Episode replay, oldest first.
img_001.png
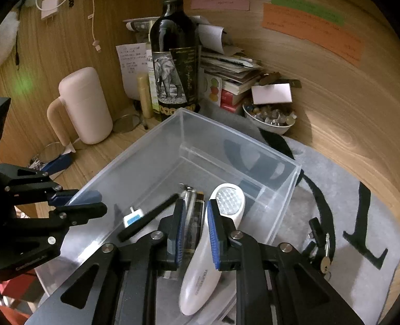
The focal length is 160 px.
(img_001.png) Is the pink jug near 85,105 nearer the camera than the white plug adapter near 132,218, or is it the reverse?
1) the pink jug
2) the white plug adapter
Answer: 2
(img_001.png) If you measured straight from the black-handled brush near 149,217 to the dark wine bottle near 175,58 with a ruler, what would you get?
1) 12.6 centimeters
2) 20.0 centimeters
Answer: 2
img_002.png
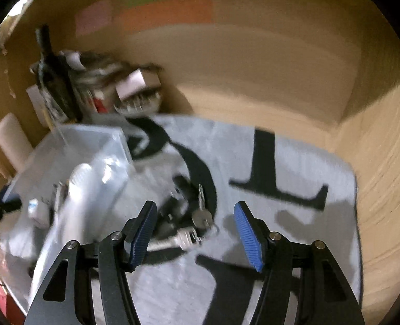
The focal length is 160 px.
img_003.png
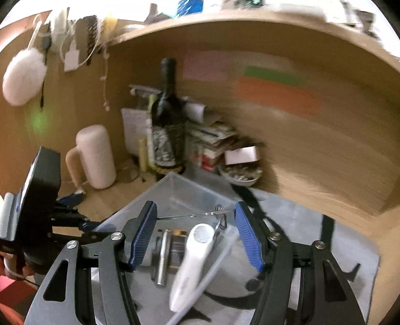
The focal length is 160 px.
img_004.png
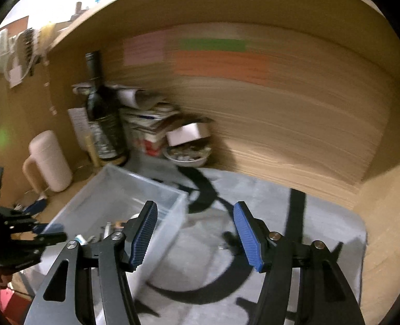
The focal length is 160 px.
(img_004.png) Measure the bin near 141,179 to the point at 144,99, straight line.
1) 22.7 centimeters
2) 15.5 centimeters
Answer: 1
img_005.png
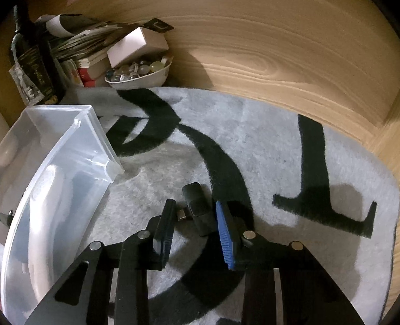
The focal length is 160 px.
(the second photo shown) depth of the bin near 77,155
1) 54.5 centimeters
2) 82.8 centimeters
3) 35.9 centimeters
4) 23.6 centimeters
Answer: 4
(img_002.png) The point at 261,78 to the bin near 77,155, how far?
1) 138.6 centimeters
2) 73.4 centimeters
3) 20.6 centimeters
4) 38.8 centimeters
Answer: 4
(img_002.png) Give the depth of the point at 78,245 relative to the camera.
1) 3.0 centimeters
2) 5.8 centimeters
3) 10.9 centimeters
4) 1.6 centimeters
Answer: 2
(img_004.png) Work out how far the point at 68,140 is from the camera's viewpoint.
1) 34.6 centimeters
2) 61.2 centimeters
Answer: 1
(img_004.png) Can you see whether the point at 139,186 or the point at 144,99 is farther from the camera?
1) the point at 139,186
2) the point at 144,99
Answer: 2
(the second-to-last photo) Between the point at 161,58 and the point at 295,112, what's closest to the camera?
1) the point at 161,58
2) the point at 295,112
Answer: 2
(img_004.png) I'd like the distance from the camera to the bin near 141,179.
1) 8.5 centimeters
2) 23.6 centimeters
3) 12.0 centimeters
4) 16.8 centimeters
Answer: 2
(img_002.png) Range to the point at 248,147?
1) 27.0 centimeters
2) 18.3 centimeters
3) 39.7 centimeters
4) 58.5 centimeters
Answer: 1
